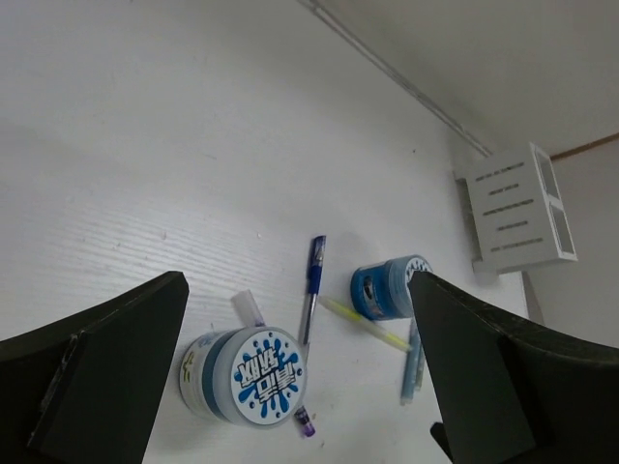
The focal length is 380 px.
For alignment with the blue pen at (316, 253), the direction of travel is right.
